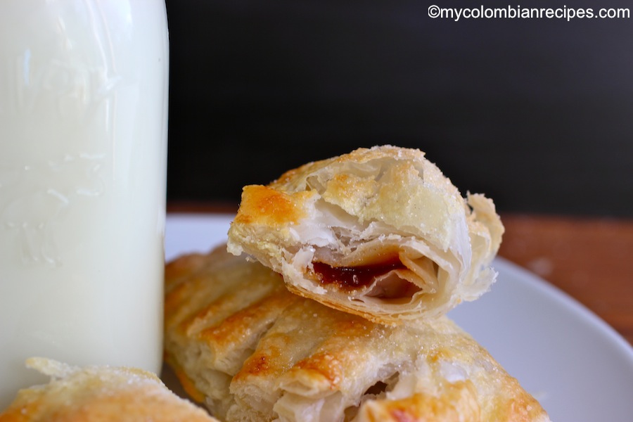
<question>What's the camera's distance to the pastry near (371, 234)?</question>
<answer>The depth is 9.3 inches.</answer>
